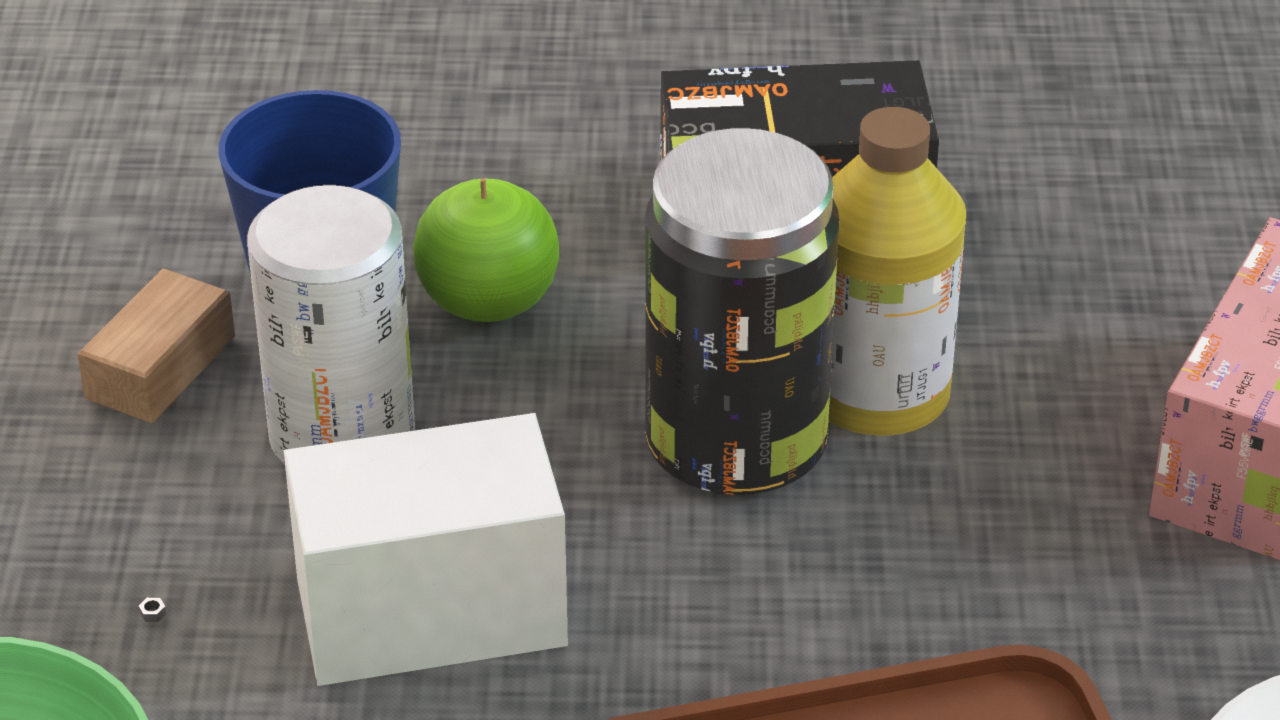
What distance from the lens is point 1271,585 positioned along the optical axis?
130.4 centimetres

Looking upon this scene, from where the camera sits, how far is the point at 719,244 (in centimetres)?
125.2

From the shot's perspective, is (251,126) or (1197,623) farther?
(251,126)

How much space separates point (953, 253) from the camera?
132.4 centimetres

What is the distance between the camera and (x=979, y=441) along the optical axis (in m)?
1.373

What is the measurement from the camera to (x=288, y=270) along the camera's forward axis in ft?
4.185

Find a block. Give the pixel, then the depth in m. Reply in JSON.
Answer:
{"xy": [156, 345], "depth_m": 1.378}

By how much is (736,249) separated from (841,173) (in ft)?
0.318

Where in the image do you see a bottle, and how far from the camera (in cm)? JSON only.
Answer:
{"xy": [894, 280], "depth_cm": 131.6}

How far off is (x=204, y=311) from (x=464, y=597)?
0.762 ft

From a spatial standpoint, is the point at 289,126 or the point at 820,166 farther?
the point at 289,126

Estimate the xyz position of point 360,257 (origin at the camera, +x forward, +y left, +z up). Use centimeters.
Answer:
(128.0, 11.8, 4.3)

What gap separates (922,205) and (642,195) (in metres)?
0.235

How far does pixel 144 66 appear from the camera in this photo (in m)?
1.594

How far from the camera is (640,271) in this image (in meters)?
1.465

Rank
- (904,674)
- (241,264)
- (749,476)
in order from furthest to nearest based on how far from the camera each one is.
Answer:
(241,264), (749,476), (904,674)

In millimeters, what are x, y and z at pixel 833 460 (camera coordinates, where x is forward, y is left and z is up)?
(1364, -87, -45)

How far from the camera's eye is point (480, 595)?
49.03 inches

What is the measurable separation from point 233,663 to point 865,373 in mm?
308
